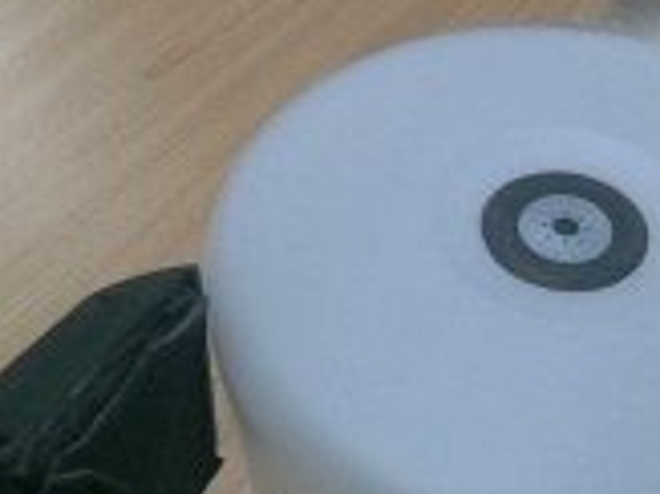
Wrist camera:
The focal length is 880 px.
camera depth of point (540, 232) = 3 inches
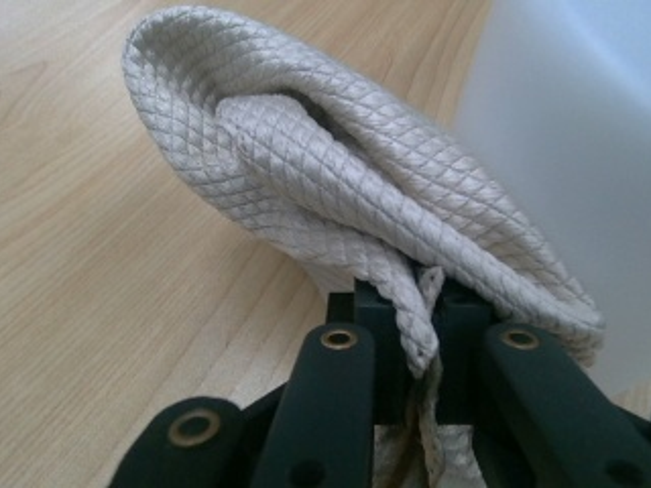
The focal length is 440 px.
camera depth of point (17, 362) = 6 inches
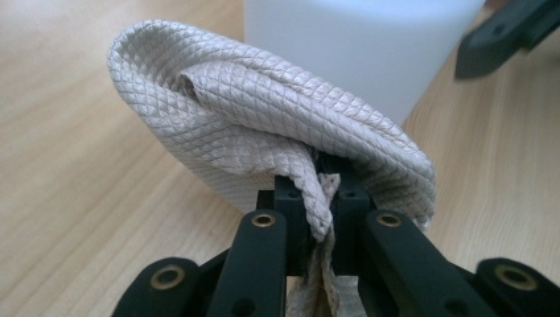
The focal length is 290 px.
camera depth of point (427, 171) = 4 inches
